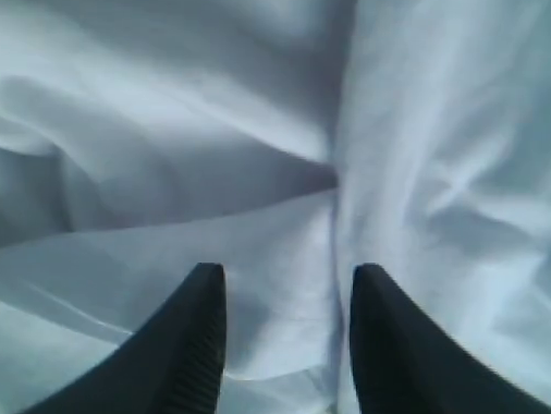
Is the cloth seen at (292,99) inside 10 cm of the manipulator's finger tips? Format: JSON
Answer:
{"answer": true}
